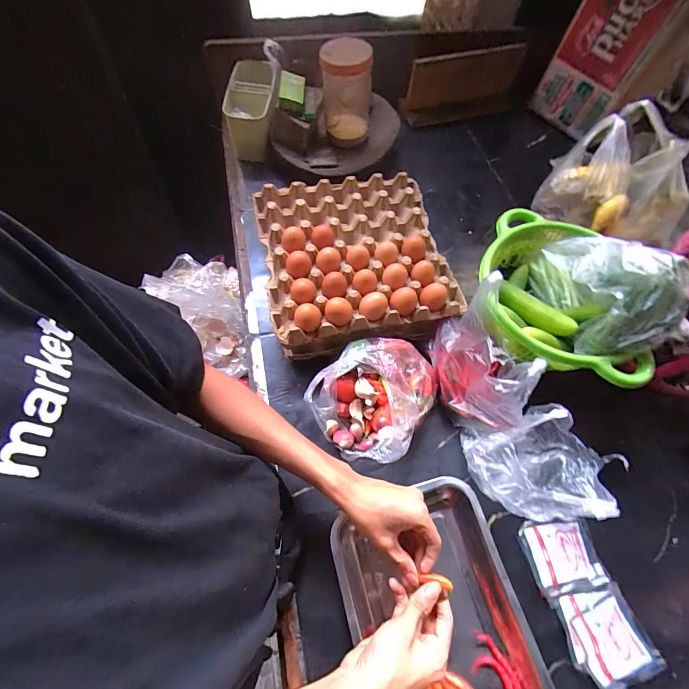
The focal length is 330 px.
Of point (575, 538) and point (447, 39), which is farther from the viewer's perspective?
point (447, 39)

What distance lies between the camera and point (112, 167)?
2.632 ft

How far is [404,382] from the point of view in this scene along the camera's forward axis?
46.6 centimetres

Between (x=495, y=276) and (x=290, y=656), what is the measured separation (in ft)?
1.709

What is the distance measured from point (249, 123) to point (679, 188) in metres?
0.826

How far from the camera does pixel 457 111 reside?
0.888 meters

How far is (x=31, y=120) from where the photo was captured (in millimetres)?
724

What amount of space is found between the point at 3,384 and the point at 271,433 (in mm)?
257

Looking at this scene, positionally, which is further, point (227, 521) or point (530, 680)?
point (530, 680)

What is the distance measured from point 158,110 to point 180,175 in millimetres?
153

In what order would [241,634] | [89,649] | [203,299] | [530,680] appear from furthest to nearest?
[203,299], [530,680], [241,634], [89,649]

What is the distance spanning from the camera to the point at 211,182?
2.645 feet

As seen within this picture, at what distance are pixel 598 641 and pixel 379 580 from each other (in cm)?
28.1

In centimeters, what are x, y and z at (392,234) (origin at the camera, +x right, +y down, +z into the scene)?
(8.4, -19.2, 57.8)

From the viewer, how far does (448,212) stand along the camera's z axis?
0.702m

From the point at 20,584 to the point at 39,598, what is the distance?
0.012 metres

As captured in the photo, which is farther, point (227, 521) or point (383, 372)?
point (383, 372)

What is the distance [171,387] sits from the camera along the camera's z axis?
34.2 centimetres

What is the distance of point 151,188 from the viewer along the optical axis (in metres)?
0.838

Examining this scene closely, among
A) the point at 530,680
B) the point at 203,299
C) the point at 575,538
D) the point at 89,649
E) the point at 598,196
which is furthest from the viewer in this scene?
the point at 203,299

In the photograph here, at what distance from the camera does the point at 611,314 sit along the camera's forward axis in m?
0.416

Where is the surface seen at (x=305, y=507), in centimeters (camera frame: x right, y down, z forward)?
(-5.6, 23.5, 47.8)

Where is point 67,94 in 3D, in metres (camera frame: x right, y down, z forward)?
(-0.564, -0.508, 0.677)
